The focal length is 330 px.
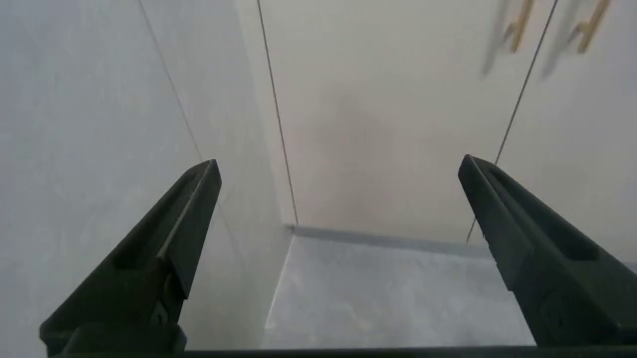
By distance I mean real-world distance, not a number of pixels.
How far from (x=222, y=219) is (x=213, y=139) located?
0.126 meters

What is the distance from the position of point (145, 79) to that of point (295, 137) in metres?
0.325

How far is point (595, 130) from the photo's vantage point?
0.509 metres

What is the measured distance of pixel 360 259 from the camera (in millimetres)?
852

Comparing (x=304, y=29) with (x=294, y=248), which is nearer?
(x=304, y=29)

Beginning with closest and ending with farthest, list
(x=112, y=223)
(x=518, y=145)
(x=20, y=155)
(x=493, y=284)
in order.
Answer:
(x=20, y=155), (x=112, y=223), (x=518, y=145), (x=493, y=284)

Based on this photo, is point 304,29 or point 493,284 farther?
point 493,284

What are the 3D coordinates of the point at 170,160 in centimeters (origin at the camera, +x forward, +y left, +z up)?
(37.0, 17.0, 3.1)

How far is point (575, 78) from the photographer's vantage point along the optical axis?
463 mm

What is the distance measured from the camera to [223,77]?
1.520ft

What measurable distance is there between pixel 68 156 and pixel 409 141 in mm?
499

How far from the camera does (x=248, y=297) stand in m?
0.630

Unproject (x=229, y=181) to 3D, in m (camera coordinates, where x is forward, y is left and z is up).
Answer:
(0.509, 0.139, 0.010)

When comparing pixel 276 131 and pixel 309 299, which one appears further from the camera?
pixel 309 299

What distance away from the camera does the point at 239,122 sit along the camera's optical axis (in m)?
0.524

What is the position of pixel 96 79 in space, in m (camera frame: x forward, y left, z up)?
(0.265, 0.186, 0.092)

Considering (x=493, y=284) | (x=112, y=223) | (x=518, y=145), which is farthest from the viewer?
(x=493, y=284)

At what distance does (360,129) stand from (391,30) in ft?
0.579

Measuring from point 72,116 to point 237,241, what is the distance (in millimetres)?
350

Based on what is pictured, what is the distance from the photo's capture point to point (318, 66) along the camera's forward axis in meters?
0.519

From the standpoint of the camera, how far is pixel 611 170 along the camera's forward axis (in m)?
0.551

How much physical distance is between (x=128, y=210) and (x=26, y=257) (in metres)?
0.095

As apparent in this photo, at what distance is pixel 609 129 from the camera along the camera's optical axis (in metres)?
0.504
